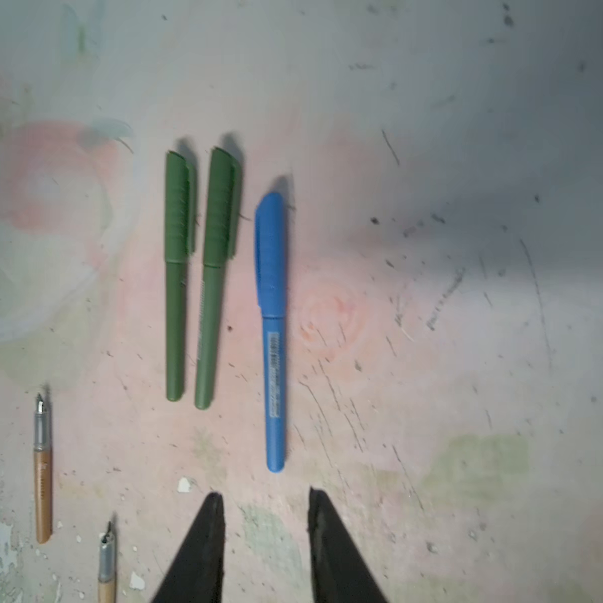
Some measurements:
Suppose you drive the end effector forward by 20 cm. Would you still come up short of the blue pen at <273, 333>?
No

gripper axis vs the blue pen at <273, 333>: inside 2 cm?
Yes

